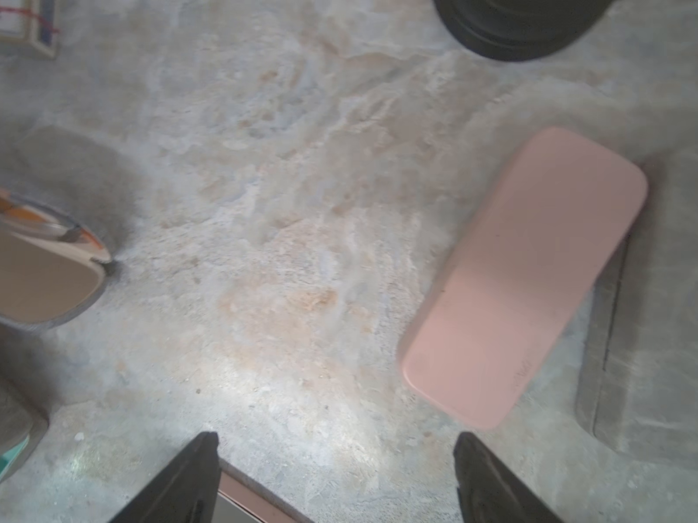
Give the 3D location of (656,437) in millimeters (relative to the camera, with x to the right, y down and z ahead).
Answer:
(170, 91, 167)

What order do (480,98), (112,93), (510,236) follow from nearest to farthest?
(510,236) < (480,98) < (112,93)

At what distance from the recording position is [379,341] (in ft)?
0.696

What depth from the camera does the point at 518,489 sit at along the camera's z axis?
0.069 m

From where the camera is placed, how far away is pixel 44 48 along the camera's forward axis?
0.731ft

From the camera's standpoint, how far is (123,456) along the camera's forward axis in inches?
9.14

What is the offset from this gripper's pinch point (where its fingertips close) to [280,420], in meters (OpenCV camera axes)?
(-0.049, 0.060, 0.127)

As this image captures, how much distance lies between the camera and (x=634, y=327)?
0.550 feet

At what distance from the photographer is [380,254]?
0.210 meters

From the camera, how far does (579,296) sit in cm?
17.0

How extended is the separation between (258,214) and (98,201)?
0.137 meters

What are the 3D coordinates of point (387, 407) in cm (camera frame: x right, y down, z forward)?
(2.7, 10.0, 21.3)

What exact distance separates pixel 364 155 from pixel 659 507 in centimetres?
29.8

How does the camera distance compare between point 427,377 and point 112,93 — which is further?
point 112,93

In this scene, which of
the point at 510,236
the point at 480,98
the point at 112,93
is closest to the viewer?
the point at 510,236

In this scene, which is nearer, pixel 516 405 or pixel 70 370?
pixel 516 405

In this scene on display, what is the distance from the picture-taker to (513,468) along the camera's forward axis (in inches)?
8.16

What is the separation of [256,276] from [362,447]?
14.4cm

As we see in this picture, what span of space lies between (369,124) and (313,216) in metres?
0.072

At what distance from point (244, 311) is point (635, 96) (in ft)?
0.959

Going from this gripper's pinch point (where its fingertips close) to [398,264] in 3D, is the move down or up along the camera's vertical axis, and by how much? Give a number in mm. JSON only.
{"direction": "up", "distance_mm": 52}

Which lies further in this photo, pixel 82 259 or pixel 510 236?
pixel 82 259

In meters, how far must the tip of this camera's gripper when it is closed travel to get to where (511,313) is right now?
0.130

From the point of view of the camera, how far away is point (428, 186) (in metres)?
0.205

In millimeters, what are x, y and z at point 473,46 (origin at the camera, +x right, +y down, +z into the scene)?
(79, -128, 197)

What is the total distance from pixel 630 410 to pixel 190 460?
0.221 m

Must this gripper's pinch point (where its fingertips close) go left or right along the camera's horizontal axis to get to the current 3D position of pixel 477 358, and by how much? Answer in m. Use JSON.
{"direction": "right", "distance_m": 0.080}
